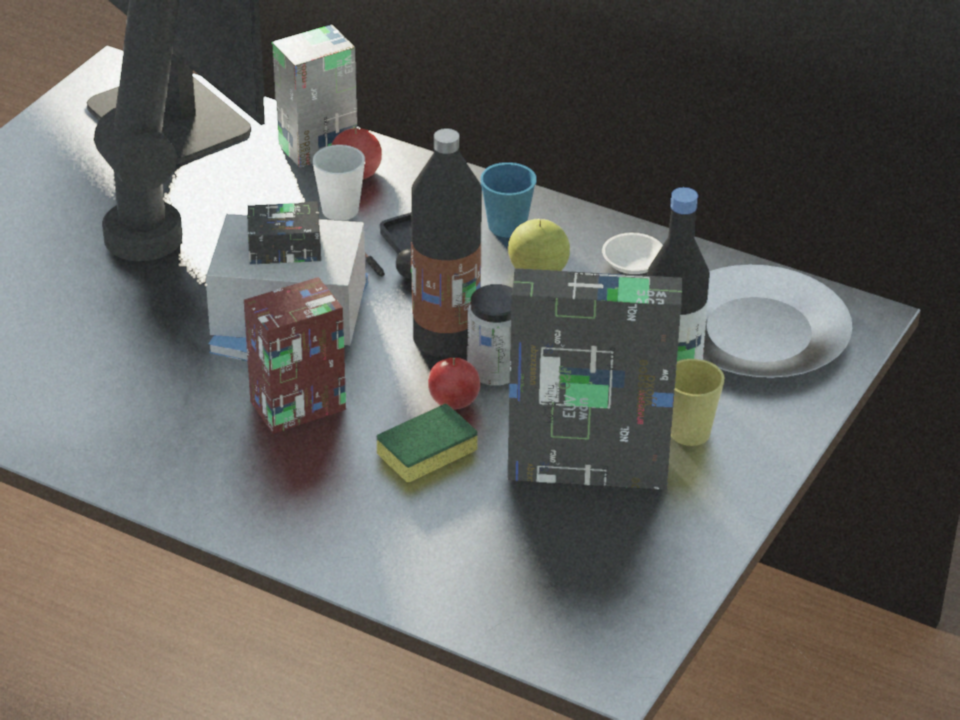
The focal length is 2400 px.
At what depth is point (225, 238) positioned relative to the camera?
3.085 metres

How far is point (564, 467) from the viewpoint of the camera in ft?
9.437

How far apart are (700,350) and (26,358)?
0.859 meters

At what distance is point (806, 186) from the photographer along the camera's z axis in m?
3.605

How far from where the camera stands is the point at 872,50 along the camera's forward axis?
3.413m

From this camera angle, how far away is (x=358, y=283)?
310.6cm

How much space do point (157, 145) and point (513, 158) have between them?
87.2 cm

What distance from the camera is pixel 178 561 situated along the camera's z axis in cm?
409.0

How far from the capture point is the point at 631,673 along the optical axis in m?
2.651

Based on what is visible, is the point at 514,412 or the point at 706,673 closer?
the point at 514,412

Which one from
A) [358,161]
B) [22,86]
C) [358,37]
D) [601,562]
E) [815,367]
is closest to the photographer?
[601,562]

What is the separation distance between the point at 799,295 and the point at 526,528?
1.887 ft

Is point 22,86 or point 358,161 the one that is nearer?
point 358,161

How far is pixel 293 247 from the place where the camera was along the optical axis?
3030 mm

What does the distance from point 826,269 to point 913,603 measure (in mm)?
648

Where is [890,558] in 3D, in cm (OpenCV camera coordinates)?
(67.5, 32.6, 394.5)

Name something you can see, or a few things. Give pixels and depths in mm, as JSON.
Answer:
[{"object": "jar", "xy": [490, 333], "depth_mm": 2976}]

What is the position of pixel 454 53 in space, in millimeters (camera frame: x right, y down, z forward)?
(-40, -486, 3803)
